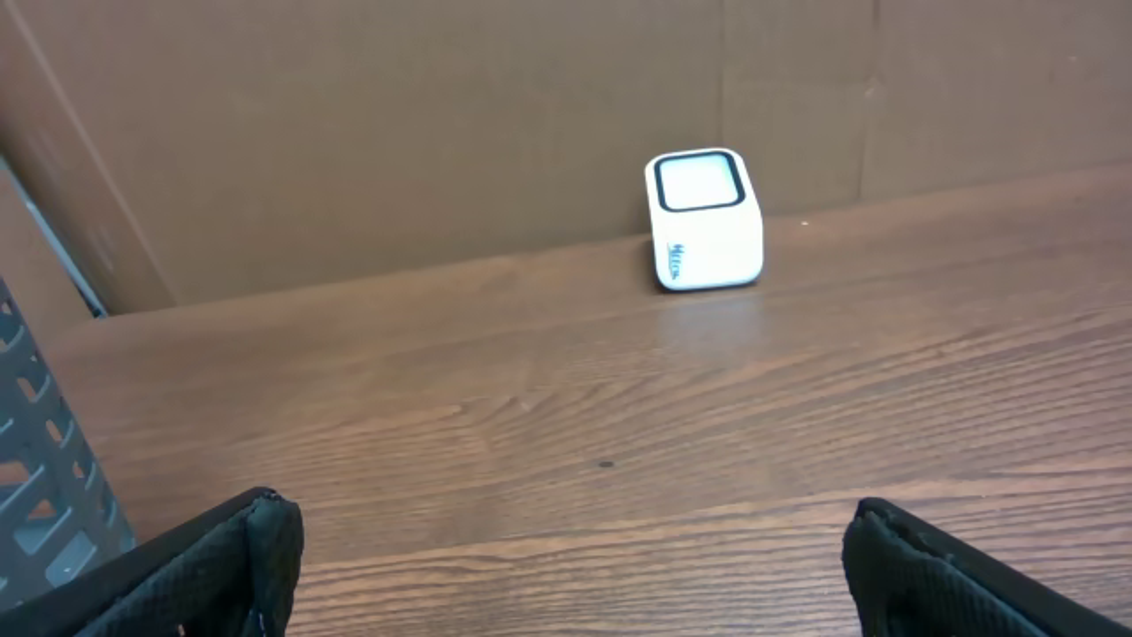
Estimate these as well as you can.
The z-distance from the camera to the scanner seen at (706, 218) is 47.8 centimetres.
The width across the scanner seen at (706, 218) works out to 9.1 centimetres.
